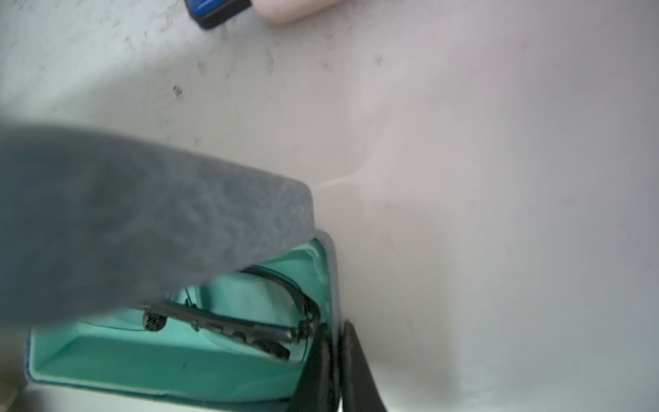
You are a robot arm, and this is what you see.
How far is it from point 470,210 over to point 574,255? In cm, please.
3.8
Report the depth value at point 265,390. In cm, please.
9.8
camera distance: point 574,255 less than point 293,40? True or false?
True.
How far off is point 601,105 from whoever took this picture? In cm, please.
8.5
